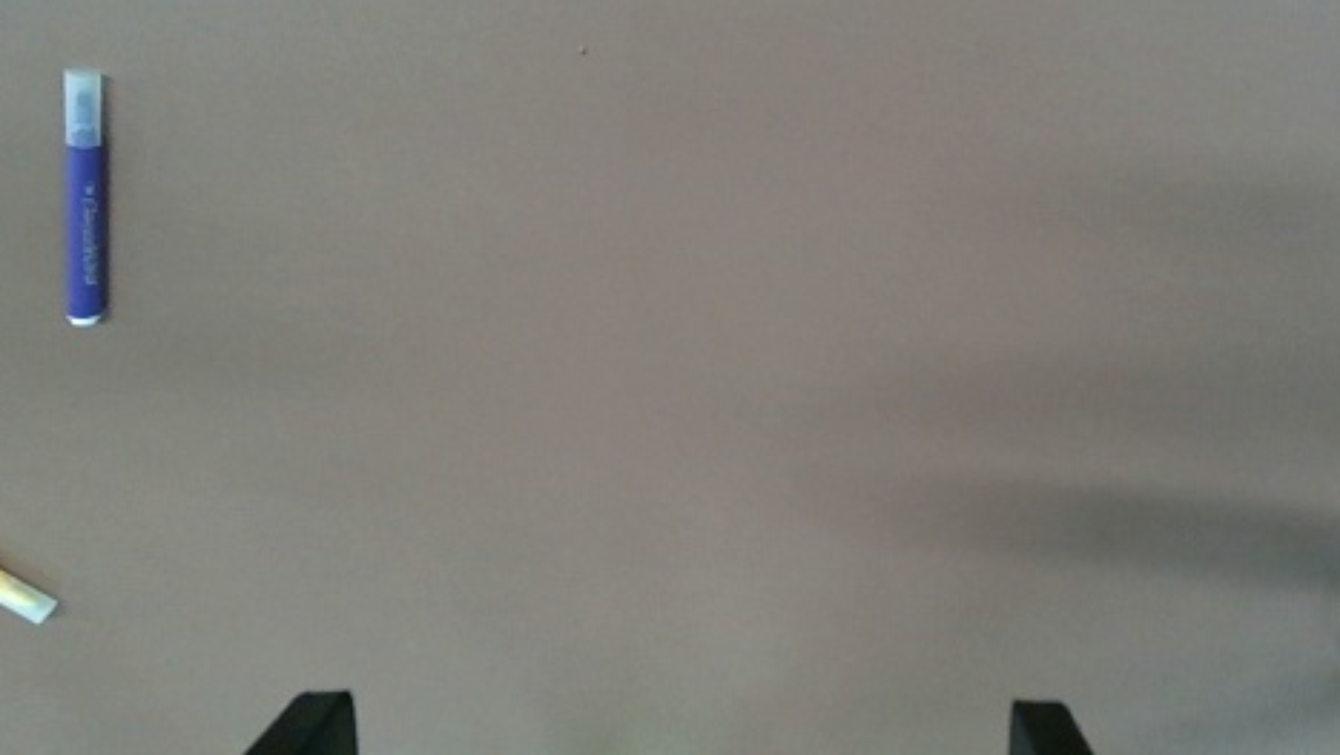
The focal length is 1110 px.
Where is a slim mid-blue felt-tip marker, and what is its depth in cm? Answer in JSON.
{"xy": [87, 182], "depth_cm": 54.0}
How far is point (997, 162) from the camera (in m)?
0.536
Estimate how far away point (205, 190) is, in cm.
54.9
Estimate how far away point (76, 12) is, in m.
0.519
